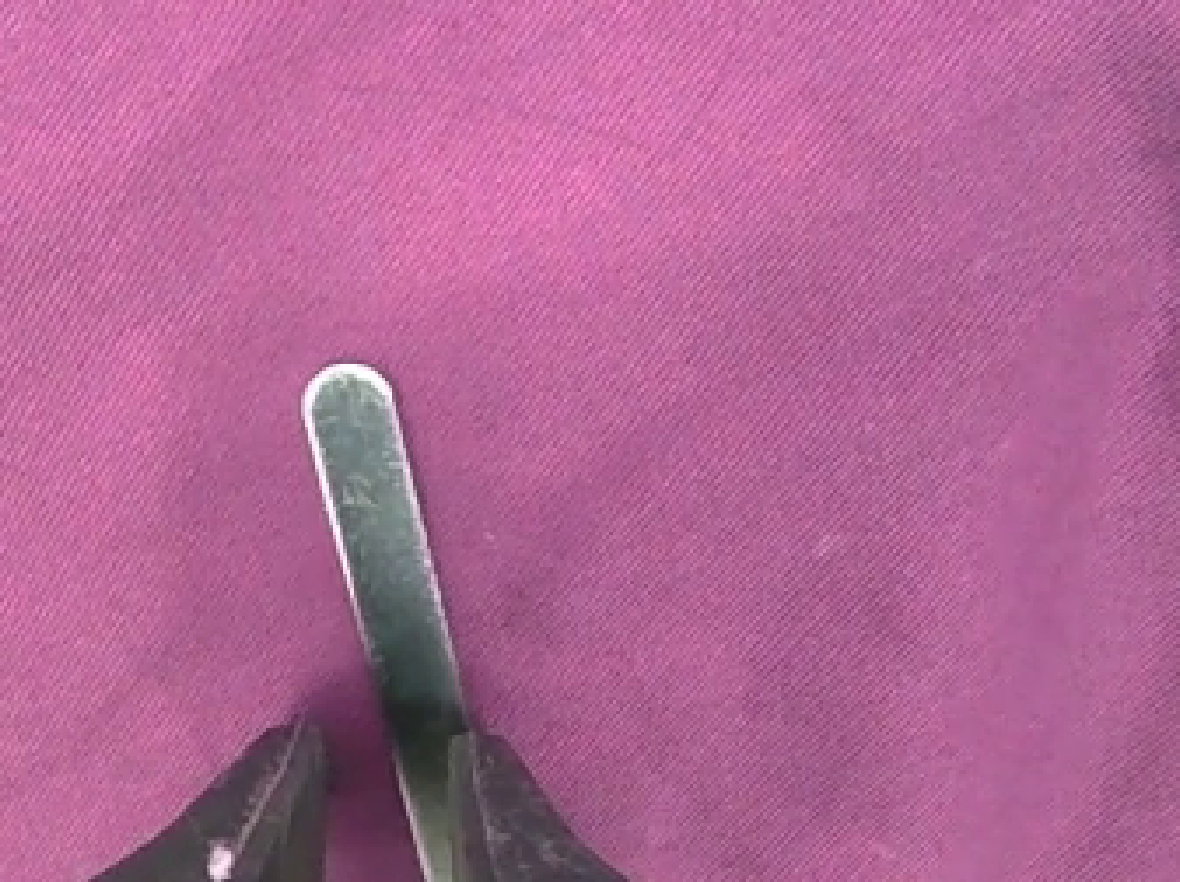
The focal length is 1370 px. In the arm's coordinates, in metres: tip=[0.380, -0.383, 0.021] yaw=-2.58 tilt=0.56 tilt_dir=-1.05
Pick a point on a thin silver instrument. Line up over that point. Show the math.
Thin silver instrument: at (351, 428)
Where the gripper would land: (383, 750)
Error right in the image ≈ -0.002 m
Error up in the image ≈ 0.036 m
Image right, in the arm's axes = (cos(yaw), sin(yaw)) = (cos(-2.58), sin(-2.58)) = (-0.846, -0.533)
Image up, in the arm's axes = (-sin(yaw), cos(yaw)) = (0.533, -0.846)
Move = error right · image right + error up · image up = -0.002 · (-0.846, -0.533) + 0.036 · (0.533, -0.846) = (0.021, -0.029) m
Goal = tip + move = (0.380, -0.383) + (0.021, -0.029) = (0.401, -0.412) m
Distance to move = √(0.021² + (-0.029)²) = 0.036 m
Already lined up (within 0.02 m)? 0.036 ≥ 0.02, so no
